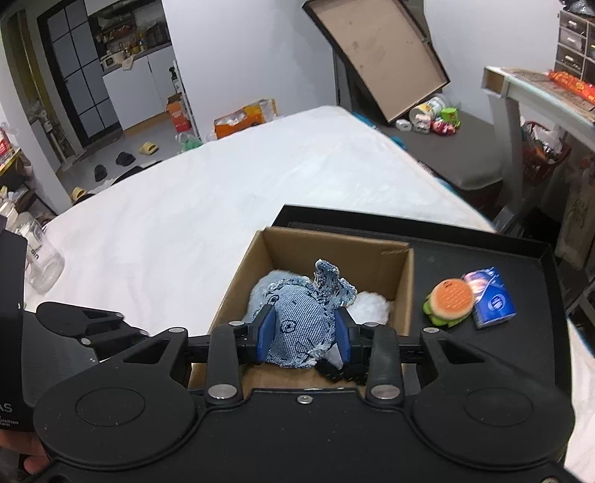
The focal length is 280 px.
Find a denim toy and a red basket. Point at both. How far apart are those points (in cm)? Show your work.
Denim toy: pixel (304, 304), depth ≈ 13.6 cm
Red basket: pixel (531, 163), depth ≈ 43.0 cm
Difference across the image ≈ 53.3 cm
Depth difference = 43.0 − 13.6 = 29.4 cm
Distance = √(difference across the image² + depth difference²) = √(53.3² + 29.4²) = 60.9 cm
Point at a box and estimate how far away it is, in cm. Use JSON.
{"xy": [375, 265], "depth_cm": 27.1}
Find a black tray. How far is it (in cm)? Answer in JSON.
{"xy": [531, 341], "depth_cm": 24.2}
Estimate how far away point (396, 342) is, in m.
0.083
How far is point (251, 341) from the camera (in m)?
0.096
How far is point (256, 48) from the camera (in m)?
1.250
